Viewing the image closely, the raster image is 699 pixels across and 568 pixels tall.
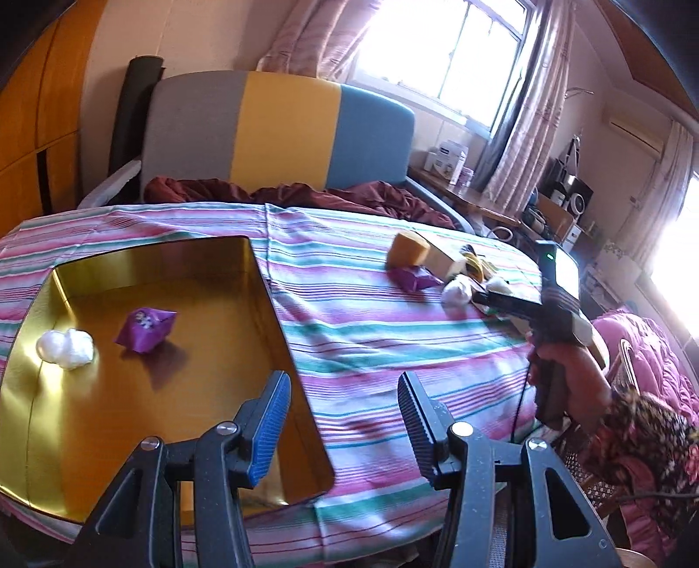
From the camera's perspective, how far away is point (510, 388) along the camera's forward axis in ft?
0.92

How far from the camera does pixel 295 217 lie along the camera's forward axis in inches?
18.63

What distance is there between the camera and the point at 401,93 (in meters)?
1.11

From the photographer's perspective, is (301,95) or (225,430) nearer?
(225,430)

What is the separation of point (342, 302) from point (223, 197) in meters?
0.42

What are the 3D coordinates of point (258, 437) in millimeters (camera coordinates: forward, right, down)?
(76, -27, 43)

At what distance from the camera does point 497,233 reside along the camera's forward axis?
1215 mm

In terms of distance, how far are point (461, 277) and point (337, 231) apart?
0.761 feet

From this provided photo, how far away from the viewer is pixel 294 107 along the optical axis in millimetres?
794

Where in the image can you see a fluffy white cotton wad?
(66, 348)

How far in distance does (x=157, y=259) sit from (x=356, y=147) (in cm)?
95.3

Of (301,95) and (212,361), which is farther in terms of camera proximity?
(301,95)

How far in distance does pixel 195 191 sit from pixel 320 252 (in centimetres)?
37.5

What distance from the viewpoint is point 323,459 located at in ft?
0.44

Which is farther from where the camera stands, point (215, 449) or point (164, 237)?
point (164, 237)

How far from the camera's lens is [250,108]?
74.2 centimetres

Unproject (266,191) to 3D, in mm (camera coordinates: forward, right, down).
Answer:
(535, -169, -249)

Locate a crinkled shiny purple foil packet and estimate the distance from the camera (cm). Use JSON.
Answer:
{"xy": [147, 328], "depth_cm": 18.4}

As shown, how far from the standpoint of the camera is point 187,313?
251mm
